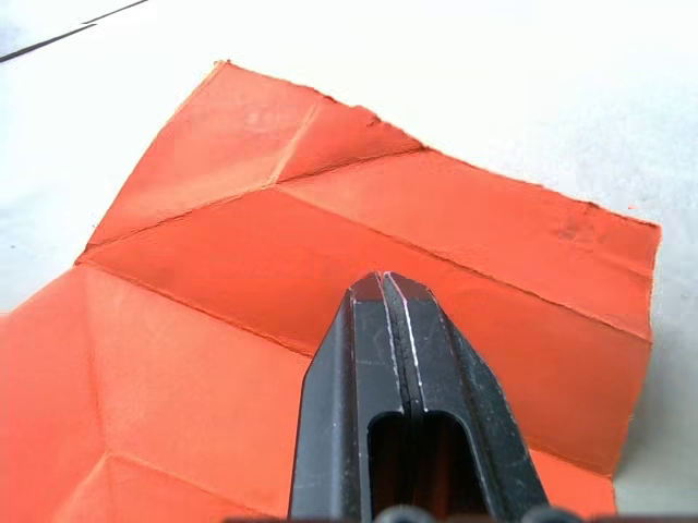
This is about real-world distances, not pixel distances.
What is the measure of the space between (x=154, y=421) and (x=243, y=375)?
0.066 ft

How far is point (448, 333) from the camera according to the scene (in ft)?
0.23

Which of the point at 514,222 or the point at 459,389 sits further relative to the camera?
the point at 514,222

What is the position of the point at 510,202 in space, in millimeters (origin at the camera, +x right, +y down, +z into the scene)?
(46, -17, 122)

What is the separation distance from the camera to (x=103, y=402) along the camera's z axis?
91mm

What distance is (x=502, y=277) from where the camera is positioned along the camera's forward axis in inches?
4.24

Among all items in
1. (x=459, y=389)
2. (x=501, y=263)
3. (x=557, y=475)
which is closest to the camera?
(x=459, y=389)

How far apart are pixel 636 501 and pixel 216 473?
0.305ft

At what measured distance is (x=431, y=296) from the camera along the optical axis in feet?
0.25

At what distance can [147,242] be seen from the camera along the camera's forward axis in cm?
10.9

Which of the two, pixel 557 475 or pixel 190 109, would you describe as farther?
pixel 190 109

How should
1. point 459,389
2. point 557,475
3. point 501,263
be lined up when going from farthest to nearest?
1. point 501,263
2. point 557,475
3. point 459,389

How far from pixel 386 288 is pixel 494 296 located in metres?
0.03

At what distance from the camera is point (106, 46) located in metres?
0.17

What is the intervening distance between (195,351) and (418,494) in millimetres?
60

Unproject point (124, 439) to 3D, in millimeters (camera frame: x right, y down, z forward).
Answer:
(-46, 37, 88)

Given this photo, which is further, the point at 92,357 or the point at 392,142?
the point at 392,142

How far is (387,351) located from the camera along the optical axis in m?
0.07

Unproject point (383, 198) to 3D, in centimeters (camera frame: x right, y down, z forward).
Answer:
(0.9, -1.7, 11.8)

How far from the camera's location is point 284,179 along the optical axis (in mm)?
117

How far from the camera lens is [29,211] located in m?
0.12

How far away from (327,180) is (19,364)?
83mm

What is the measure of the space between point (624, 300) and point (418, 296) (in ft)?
0.21
